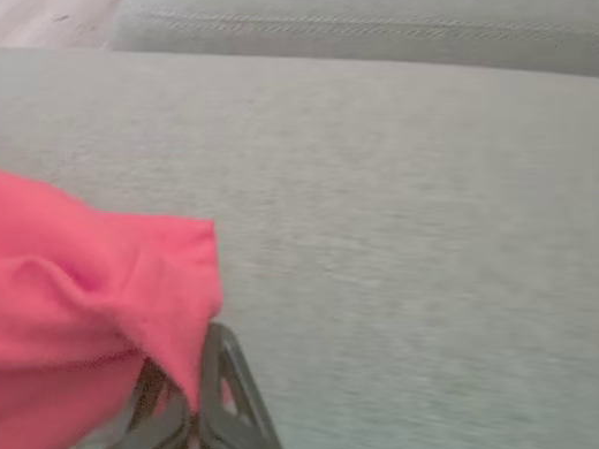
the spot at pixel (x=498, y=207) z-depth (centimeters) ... 22.4
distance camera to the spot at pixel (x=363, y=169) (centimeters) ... 23.8
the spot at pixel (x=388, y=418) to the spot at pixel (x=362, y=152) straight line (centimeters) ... 12.4
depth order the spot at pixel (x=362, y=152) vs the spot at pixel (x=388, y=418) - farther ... spot at pixel (x=362, y=152)
